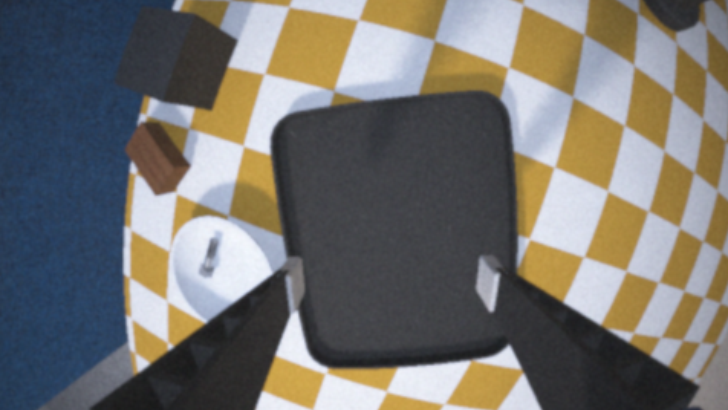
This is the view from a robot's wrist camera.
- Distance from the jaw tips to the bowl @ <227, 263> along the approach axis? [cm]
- About 6.9 centimetres.
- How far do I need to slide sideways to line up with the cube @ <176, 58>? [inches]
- 5.3 inches to the left.
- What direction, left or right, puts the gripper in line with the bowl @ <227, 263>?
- Left.
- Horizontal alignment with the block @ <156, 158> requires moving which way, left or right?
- Left.
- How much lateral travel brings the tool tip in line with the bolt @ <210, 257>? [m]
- 0.140 metres to the left.
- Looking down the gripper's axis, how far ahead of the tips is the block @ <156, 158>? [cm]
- About 5.7 centimetres.
